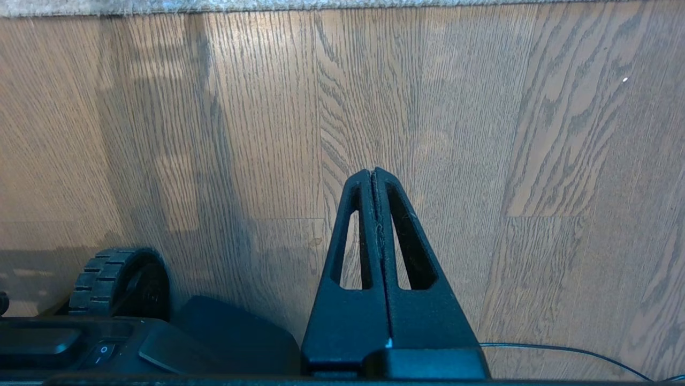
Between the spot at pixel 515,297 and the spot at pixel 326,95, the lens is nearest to the spot at pixel 326,95.
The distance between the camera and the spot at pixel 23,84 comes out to 43.1 cm.
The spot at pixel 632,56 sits 39.4 cm from the camera.
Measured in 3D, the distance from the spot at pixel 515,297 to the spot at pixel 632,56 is 35.2 cm.
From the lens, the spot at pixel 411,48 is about 39.7 cm away.
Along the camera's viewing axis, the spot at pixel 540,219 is 47.8 cm out.
